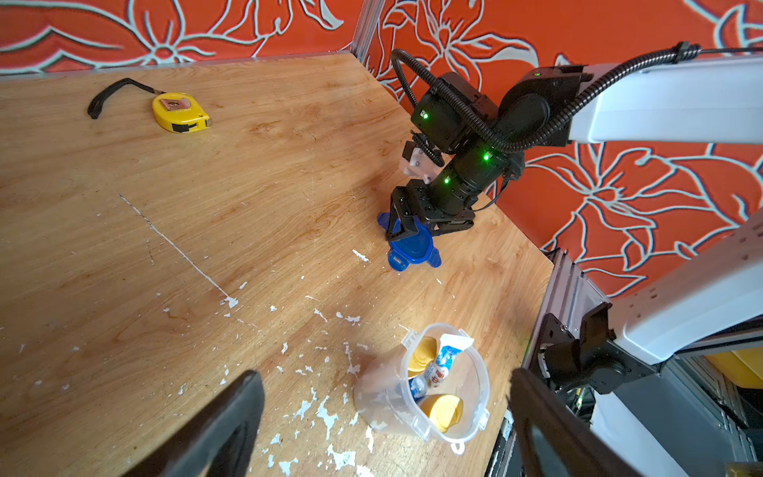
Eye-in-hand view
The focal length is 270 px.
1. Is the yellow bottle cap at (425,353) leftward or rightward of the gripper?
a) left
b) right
b)
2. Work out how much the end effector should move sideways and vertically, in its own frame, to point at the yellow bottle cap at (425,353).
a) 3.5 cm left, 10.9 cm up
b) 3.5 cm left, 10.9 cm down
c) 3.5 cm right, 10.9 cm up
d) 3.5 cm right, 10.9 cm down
d)
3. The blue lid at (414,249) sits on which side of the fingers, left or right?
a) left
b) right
b)
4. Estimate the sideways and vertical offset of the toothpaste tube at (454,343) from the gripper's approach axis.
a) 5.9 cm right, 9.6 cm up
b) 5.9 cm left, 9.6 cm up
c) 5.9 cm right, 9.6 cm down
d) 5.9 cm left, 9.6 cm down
c)
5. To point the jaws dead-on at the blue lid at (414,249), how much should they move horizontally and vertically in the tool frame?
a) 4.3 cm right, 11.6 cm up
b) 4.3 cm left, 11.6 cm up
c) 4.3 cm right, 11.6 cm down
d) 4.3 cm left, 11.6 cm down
c)
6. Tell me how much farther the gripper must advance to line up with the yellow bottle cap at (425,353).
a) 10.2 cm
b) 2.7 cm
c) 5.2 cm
a)
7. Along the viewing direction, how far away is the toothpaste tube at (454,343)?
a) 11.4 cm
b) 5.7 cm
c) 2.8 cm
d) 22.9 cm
d)
